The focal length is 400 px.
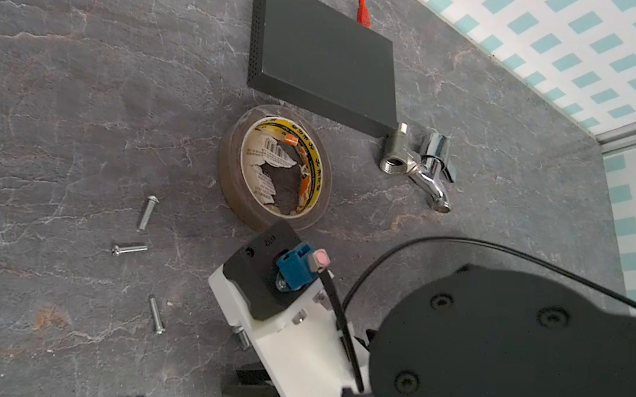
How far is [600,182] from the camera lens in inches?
30.75

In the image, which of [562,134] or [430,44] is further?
[562,134]

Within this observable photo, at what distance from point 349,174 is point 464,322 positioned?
0.275 meters

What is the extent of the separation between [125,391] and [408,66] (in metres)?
0.439

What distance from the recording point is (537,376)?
0.108m

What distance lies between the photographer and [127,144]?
258 millimetres

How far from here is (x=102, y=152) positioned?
245 millimetres

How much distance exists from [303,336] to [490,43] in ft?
2.098

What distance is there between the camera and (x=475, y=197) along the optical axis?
518 mm

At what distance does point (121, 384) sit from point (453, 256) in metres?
0.355

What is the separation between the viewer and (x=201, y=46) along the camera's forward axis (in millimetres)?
318

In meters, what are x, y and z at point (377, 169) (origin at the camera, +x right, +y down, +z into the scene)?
(0.055, -0.028, 0.418)

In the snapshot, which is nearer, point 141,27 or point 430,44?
point 141,27

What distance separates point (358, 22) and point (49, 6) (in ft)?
0.941

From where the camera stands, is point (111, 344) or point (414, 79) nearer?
point (111, 344)

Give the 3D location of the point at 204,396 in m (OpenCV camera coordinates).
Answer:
(-0.076, 0.124, 0.253)

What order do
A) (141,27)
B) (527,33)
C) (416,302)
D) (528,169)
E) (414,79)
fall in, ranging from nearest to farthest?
(416,302) → (141,27) → (414,79) → (528,169) → (527,33)

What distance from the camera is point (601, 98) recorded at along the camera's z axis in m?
0.792

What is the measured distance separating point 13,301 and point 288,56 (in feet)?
0.885

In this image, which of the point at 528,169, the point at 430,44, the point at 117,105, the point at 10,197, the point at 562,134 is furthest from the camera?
the point at 562,134

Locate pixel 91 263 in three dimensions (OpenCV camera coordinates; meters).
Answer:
(-0.142, 0.038, 0.224)

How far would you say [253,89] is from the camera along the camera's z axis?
1.122 ft

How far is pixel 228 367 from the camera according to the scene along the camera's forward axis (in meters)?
0.268
